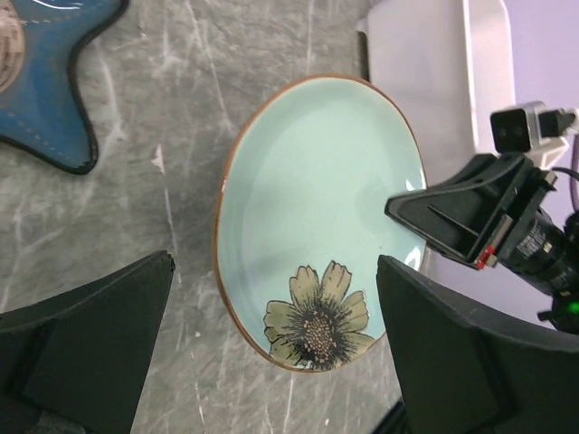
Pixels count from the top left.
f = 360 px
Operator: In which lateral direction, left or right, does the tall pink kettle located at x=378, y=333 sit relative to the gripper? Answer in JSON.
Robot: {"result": null}
